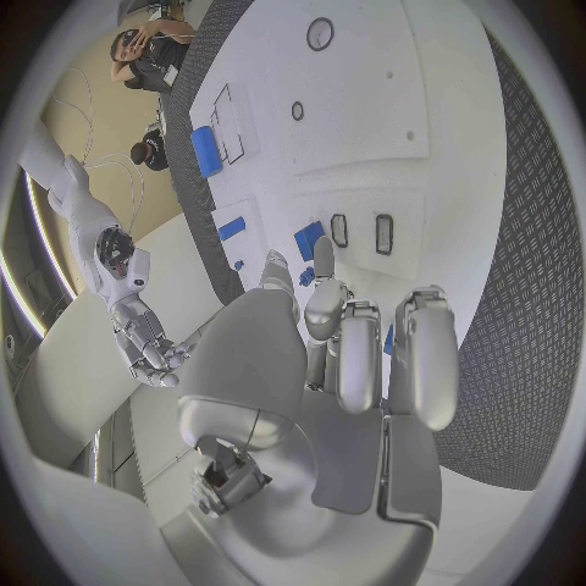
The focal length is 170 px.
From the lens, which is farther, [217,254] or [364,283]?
[217,254]

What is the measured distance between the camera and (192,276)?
145.0cm

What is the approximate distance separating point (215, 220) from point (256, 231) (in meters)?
0.132

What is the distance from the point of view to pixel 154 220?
115.2cm

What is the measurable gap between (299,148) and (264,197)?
0.241 feet

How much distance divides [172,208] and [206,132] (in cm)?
157.9

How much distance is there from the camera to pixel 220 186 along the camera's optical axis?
232 mm

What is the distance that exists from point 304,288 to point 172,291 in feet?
5.365

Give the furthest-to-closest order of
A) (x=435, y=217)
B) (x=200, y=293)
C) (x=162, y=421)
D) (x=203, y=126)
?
(x=200, y=293)
(x=162, y=421)
(x=203, y=126)
(x=435, y=217)

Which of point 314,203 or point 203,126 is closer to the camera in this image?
point 314,203

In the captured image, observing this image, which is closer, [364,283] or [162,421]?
[364,283]

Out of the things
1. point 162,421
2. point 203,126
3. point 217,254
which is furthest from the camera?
point 162,421

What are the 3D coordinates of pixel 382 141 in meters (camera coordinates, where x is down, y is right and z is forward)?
(-0.071, 0.051, 0.072)

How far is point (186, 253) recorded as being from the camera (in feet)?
4.455

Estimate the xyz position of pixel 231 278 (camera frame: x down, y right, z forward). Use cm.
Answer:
(-3.5, -16.8, 41.8)

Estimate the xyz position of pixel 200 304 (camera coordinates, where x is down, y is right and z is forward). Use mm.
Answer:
(78, -994, 1587)

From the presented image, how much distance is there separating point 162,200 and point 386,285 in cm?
182.9

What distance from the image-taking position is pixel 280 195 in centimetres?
15.5

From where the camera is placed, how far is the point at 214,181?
0.239m

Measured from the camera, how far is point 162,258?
1.208 m

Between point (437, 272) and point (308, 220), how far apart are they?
11.1 cm

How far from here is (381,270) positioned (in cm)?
11.6

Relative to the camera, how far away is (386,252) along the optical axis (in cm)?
10.6
